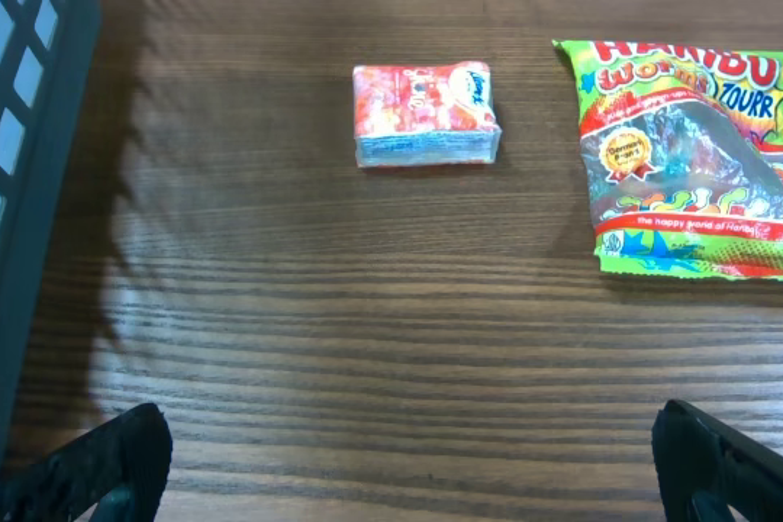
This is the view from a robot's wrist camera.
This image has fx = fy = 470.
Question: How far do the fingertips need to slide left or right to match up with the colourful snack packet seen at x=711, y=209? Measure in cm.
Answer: 13.3 cm right.

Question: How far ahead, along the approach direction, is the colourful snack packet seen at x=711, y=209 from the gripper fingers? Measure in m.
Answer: About 0.129 m.

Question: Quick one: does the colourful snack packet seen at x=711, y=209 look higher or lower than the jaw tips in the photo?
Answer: Higher.

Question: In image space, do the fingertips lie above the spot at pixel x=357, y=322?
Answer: No.

